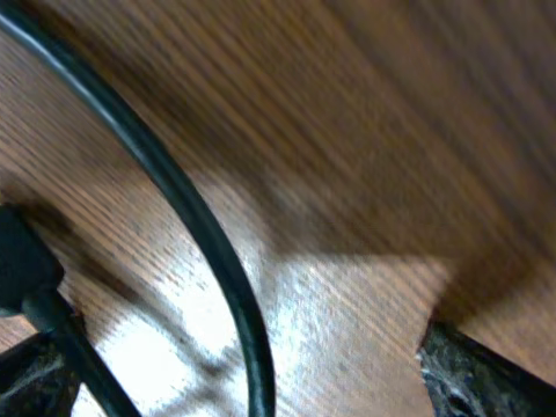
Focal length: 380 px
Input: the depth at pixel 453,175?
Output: It's roughly 0.084 m from the lens.
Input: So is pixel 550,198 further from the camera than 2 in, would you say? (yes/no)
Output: Yes.
